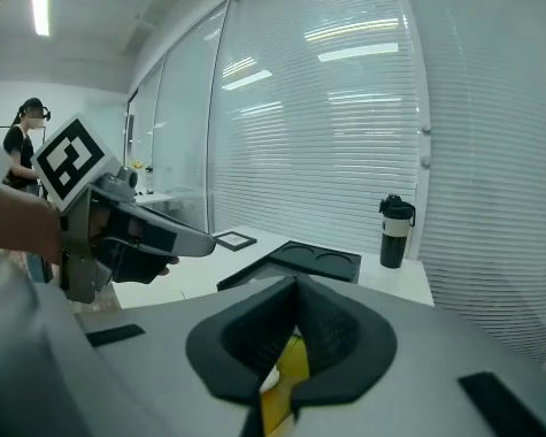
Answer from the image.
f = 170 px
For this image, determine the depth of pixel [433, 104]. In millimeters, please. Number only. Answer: 318
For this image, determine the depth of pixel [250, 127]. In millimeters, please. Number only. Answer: 760
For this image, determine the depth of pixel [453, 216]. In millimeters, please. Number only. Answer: 365
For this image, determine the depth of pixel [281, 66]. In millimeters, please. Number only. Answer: 592
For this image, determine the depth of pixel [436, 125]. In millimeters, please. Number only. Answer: 335
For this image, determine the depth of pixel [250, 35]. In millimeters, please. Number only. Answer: 648
